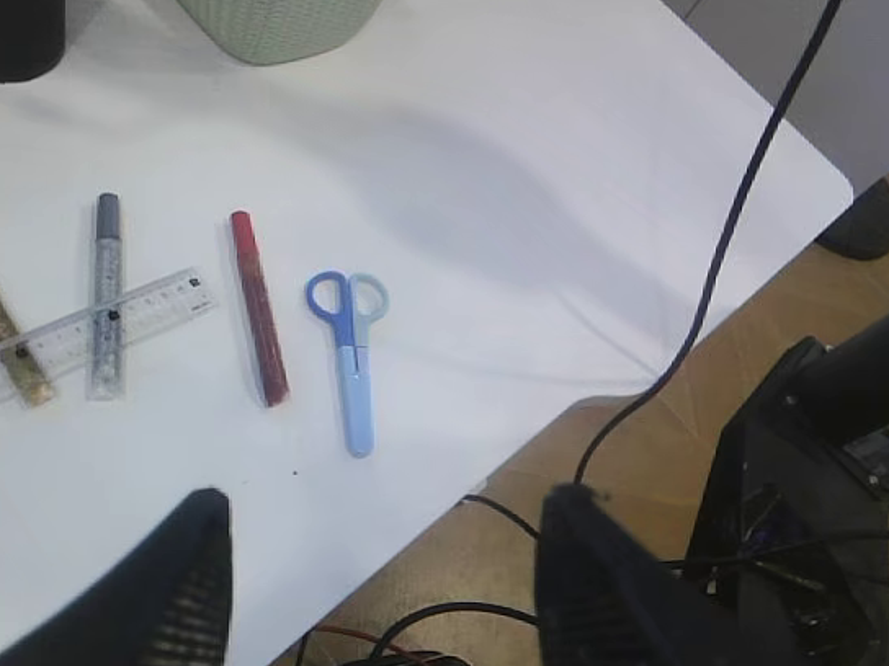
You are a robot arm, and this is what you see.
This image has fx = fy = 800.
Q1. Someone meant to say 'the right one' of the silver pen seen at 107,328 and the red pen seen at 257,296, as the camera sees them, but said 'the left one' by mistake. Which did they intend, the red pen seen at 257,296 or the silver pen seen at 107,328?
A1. The red pen.

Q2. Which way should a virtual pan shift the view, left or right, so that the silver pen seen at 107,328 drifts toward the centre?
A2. Left.

